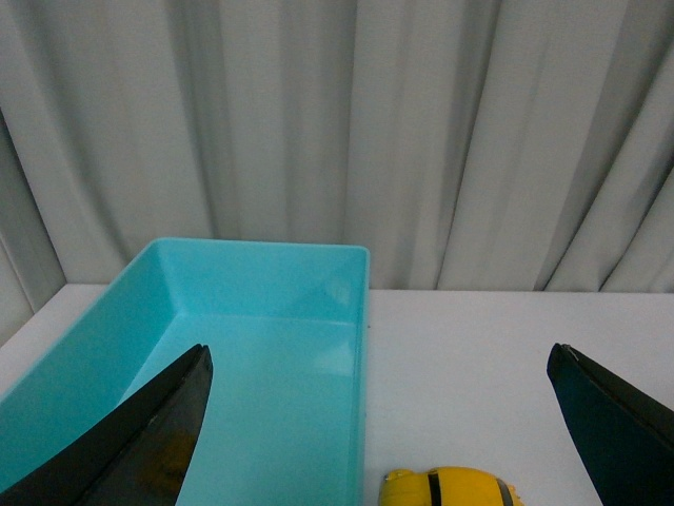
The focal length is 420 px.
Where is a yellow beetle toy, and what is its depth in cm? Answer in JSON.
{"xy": [443, 485], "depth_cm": 28.9}
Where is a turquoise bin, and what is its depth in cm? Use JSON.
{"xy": [277, 310], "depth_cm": 49.9}
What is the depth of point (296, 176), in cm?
47.3
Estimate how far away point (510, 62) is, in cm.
39.3
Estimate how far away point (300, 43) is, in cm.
39.8
